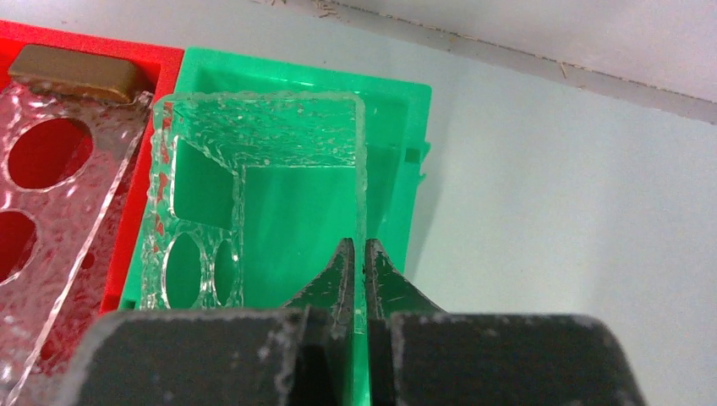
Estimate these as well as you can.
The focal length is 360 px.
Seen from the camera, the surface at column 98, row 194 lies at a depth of 16 cm.
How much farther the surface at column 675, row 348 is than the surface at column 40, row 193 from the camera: 6 cm.
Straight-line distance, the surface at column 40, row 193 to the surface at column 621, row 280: 31 cm.
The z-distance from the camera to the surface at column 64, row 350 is 15 cm.
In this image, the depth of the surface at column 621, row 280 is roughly 22 cm.
